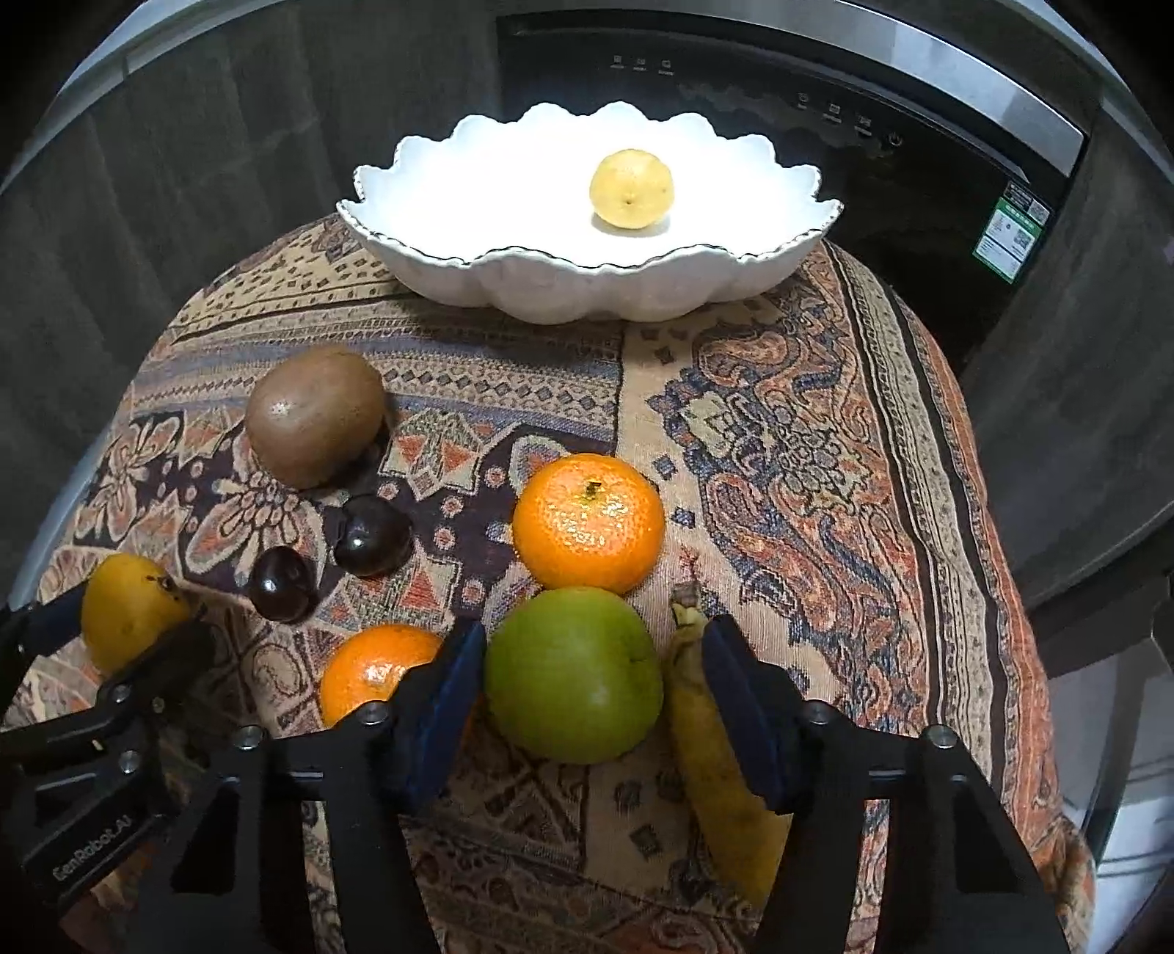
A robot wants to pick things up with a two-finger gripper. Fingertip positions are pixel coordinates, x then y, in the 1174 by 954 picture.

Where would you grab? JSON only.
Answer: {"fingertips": [[329, 596], [425, 498]]}

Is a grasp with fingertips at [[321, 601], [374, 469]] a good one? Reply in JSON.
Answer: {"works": false, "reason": "finger_hits_object"}

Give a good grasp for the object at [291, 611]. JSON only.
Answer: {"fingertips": [[261, 647], [319, 534]]}

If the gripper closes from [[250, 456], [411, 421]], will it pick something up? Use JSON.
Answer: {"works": true}

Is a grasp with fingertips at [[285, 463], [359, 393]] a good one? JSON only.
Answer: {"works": false, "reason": "too_narrow"}

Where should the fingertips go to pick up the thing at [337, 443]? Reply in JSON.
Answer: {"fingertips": [[258, 494], [387, 367]]}

